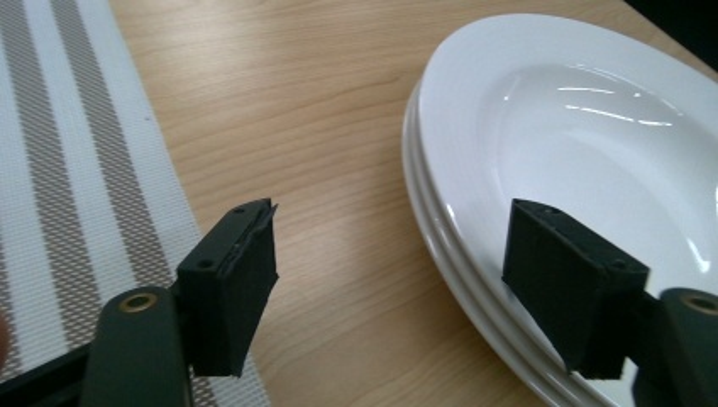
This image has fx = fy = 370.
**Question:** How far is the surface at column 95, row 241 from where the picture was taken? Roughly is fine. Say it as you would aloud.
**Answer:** One hundred thirty-three millimetres.

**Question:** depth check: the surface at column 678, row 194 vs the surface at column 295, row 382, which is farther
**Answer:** The surface at column 678, row 194.

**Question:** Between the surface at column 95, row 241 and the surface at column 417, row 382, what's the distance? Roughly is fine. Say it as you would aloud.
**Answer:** One hundred twenty-nine millimetres.

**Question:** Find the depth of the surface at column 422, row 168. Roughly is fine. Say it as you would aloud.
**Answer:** One hundred thirty-five millimetres.

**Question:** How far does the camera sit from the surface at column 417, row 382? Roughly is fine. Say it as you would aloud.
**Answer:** One hundred thirty-six millimetres.

